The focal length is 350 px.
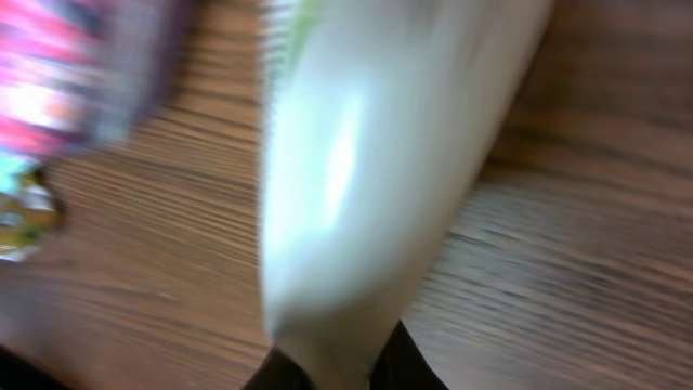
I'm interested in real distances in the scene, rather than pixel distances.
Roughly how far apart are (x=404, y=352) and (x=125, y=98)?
0.337 feet

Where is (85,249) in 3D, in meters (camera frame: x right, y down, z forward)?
(-0.165, 0.036, 0.222)

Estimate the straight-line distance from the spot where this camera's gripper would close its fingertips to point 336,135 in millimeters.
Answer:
51

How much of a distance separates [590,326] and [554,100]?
0.076 m

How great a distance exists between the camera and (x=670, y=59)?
0.077 metres

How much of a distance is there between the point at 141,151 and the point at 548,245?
6.57 inches

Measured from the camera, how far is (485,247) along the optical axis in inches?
4.50

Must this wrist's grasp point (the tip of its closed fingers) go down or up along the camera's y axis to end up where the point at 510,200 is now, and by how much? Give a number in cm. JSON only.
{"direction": "up", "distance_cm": 3.3}

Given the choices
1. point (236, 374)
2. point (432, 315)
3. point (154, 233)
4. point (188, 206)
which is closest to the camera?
point (432, 315)

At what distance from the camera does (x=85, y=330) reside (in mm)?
283

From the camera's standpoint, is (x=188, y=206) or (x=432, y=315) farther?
(x=188, y=206)

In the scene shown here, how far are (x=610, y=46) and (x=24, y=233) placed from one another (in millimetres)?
269

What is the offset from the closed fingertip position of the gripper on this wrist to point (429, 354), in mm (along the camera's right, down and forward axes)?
(36, 32, 51)

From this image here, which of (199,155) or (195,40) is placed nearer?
(195,40)

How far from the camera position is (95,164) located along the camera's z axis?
17.7cm

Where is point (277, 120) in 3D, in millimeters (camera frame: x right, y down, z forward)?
(-21, -23, 113)

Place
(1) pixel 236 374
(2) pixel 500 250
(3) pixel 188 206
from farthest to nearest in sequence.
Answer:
(1) pixel 236 374, (3) pixel 188 206, (2) pixel 500 250

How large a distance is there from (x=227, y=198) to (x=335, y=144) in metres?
0.071

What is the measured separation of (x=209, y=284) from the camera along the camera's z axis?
18.4 cm

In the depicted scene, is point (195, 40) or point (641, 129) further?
point (195, 40)

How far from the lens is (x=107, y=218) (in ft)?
0.639

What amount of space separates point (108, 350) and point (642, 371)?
0.340 metres

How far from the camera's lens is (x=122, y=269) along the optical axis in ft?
0.700

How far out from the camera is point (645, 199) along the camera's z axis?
0.091 m

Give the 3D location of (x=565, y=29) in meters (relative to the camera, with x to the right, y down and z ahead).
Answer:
(0.053, -0.039, 0.082)

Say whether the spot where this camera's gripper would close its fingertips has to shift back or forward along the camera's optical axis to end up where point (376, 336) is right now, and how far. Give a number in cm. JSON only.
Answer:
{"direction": "back", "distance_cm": 2.3}

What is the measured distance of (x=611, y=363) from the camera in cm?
11.5
